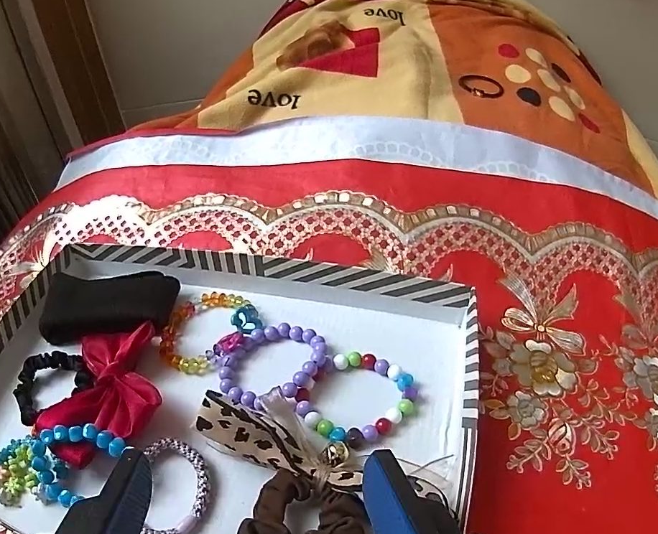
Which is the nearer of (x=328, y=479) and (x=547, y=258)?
(x=328, y=479)

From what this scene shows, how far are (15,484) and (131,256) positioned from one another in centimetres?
19.7

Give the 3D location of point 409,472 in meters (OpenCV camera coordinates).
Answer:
(0.046, 0.106, 0.214)

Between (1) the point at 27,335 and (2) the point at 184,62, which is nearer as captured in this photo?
(1) the point at 27,335

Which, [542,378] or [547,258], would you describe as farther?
[547,258]

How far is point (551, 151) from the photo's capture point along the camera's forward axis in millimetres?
366

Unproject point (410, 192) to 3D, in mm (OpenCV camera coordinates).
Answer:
(67, -61, 355)

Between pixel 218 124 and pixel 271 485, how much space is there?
349 millimetres

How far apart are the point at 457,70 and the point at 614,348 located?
13.13 inches

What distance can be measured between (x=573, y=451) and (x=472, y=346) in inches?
3.70

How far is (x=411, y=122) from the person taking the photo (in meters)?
0.38

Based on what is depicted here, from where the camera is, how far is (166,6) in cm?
60.2

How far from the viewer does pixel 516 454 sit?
8.90 inches

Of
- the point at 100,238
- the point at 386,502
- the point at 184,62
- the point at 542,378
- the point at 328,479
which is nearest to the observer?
the point at 386,502

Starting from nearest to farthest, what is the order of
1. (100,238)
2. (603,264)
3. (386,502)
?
1. (386,502)
2. (603,264)
3. (100,238)

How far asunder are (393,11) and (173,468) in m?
0.59

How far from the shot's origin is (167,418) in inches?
9.61

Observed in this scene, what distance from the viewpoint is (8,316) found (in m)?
0.27

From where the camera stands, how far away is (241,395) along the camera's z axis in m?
0.25

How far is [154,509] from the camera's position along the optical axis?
19.9 cm

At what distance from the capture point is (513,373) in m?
0.27

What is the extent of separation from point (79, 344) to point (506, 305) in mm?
322

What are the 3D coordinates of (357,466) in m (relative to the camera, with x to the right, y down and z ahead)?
(0.017, 0.101, 0.211)
